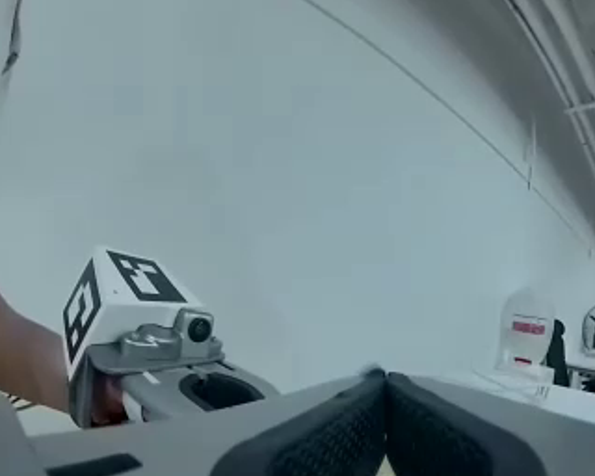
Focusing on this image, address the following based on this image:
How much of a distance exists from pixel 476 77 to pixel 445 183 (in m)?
0.877

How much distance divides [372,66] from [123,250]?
1079 millimetres

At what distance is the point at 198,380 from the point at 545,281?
8.575 ft

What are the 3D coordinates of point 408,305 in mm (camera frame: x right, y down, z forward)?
(438, 282, 1059)

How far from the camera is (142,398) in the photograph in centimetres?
14.7

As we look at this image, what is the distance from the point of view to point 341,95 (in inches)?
37.76

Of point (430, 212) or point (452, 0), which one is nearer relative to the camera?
point (430, 212)

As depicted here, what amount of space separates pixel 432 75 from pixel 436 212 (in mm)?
722

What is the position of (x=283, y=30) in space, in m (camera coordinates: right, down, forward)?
(-0.087, -0.712, 0.871)

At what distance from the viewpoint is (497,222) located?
1.383 m

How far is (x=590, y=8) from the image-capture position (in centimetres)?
108.7

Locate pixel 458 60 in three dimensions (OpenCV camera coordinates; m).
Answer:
(0.874, -1.069, 1.289)

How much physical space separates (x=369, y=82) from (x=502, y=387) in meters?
1.115

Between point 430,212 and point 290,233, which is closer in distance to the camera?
point 290,233

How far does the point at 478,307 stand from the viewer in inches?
49.96

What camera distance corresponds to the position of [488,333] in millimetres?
1307

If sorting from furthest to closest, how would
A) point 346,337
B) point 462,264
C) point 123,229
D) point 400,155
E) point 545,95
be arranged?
point 545,95, point 462,264, point 400,155, point 346,337, point 123,229

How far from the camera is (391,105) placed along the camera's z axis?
105.6 cm

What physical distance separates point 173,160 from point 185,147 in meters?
0.046

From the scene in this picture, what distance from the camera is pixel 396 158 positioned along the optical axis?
1.060 m

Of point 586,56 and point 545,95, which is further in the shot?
point 545,95

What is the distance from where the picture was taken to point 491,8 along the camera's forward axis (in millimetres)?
1414

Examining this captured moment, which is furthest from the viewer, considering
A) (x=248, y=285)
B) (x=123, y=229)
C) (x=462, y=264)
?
(x=462, y=264)
